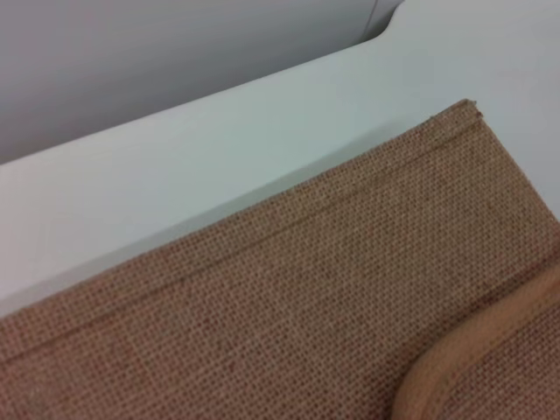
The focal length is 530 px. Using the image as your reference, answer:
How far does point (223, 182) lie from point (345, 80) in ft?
0.377

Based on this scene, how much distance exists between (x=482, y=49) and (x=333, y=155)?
16.5 cm

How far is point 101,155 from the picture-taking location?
0.877ft

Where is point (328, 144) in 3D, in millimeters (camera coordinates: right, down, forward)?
(31, -38, 299)

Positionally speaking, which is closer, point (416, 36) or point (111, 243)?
point (111, 243)

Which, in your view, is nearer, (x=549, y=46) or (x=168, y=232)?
(x=168, y=232)

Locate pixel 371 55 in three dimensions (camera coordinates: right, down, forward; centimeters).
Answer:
(6.4, -10.3, 35.1)

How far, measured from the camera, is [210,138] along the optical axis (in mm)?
287

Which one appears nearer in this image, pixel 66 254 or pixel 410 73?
pixel 66 254

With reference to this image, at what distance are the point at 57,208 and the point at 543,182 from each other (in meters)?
0.266

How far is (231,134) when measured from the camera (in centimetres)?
29.1

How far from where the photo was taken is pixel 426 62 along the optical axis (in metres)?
0.359

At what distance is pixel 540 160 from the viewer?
1.063 feet

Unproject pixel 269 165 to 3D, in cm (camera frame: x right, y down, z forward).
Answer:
(-0.3, -2.5, 28.3)

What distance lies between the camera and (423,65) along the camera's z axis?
1.171ft

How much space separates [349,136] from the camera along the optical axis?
0.306 m

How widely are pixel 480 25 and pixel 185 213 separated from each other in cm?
27.8

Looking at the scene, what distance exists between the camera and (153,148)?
27.6cm

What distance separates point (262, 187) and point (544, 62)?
247 mm

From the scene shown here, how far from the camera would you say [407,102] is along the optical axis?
33.2 cm

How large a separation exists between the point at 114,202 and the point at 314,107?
0.130 m
